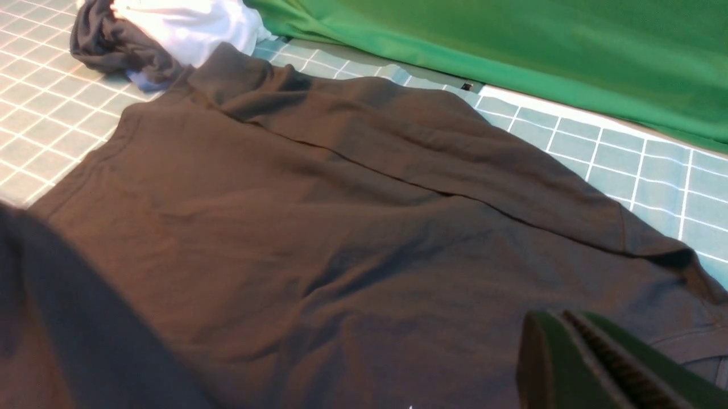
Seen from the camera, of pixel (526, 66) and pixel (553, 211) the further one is pixel (526, 66).
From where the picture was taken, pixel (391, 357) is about 42.8 centimeters away.
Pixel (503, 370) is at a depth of 41.8 centimeters.
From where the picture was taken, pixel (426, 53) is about 69.1 centimeters away.
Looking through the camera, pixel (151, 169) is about 57.7 centimeters away.
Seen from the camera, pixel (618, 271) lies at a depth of 47.6 centimeters.
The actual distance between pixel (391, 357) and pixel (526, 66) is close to 42.0 centimeters.
